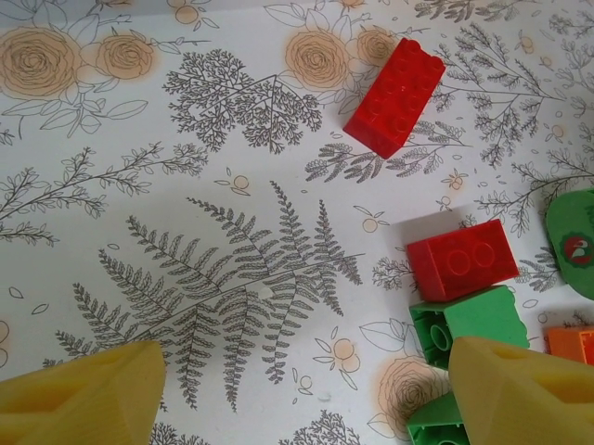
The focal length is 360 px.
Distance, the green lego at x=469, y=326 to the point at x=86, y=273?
approx. 0.177 meters
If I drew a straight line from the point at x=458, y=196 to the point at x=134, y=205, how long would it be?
approx. 0.181 meters
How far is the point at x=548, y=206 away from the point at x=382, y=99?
approx. 0.126 meters
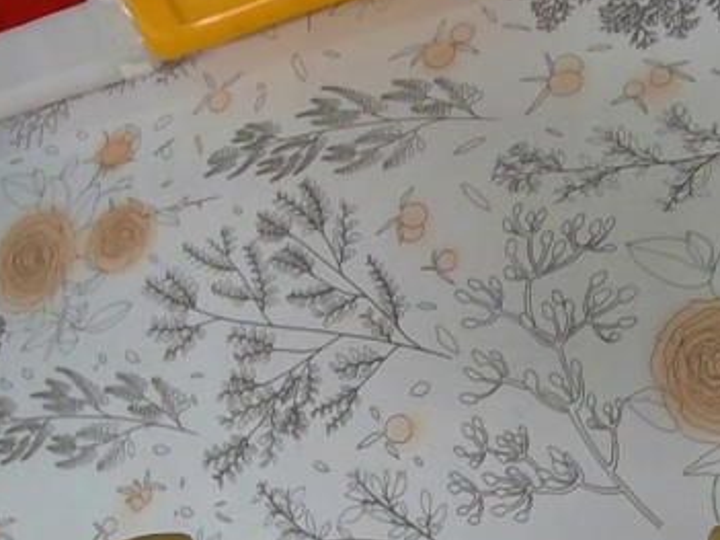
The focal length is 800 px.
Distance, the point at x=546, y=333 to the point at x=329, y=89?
approx. 0.124 meters
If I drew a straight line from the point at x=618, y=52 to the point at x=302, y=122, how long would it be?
approx. 0.114 meters
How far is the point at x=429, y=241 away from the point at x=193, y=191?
approx. 0.099 meters
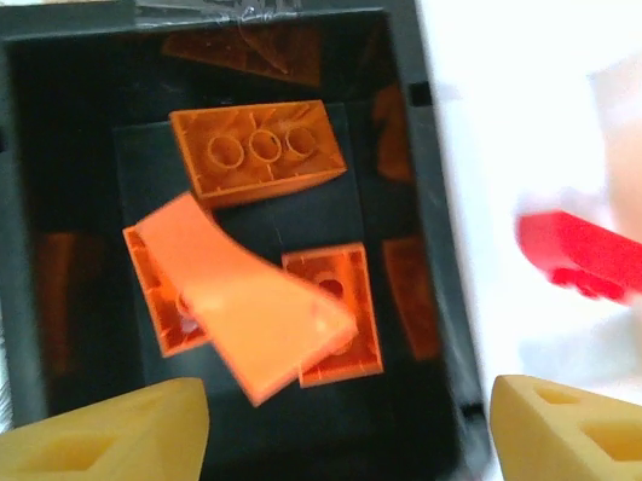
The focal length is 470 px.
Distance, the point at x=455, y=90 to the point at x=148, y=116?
approx. 0.133 meters
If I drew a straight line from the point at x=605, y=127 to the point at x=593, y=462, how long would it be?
approx. 0.203 meters
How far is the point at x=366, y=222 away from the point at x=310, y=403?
approx. 0.079 meters
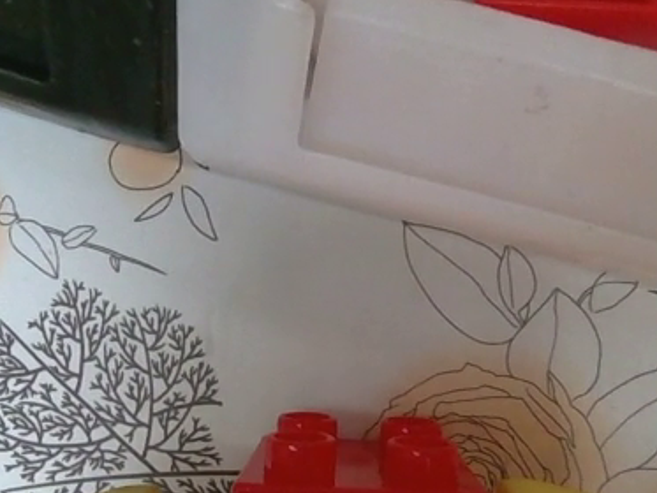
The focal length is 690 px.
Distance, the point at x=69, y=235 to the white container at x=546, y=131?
approx. 0.080 meters
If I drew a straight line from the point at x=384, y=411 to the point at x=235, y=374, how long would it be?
approx. 0.026 meters
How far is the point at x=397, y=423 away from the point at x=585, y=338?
approx. 0.035 meters
